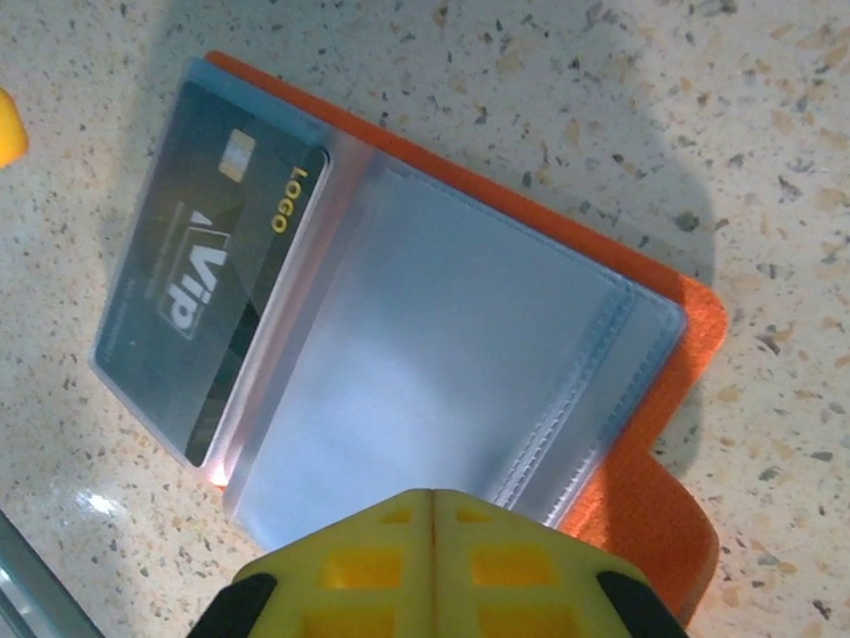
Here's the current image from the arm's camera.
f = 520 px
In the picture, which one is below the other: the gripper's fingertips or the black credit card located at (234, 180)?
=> the gripper's fingertips
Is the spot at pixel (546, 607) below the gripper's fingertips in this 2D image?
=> yes
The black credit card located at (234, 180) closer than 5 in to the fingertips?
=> yes
